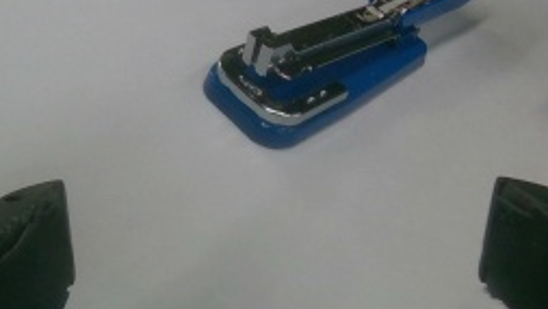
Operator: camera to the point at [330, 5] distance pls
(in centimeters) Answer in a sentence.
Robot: The z-distance from the camera to the point at [330, 5] is 31.5 cm.
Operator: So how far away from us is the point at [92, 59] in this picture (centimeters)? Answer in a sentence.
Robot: Relative to the camera, the point at [92, 59] sits at a depth of 23.0 cm.
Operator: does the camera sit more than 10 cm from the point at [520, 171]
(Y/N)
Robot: Y
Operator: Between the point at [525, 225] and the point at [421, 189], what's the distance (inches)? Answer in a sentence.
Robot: The point at [525, 225] and the point at [421, 189] are 5.4 in apart.
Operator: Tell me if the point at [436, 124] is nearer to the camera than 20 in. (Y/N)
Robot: Y
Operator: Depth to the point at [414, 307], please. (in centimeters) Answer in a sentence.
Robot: The estimated depth of the point at [414, 307] from the camera is 17.7 cm.
